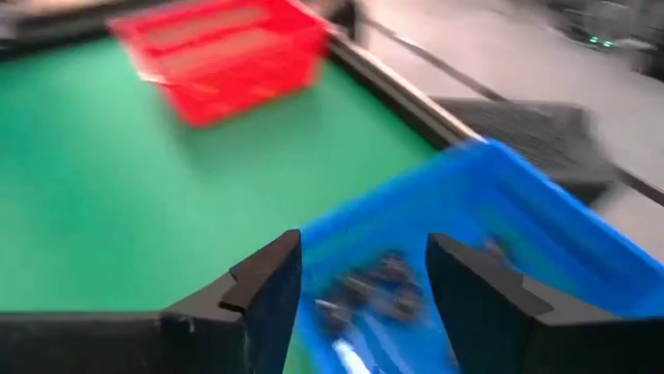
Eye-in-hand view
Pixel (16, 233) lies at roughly 22.7 centimetres from the camera.
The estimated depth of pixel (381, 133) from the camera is 29.3 centimetres.
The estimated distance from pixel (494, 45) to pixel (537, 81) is 41.3 centimetres.
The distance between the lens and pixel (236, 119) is 30.3 centimetres.
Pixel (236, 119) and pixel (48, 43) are 24.5 centimetres apart.
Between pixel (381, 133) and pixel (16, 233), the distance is 27.8 centimetres.
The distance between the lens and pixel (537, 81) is 178.2 centimetres.
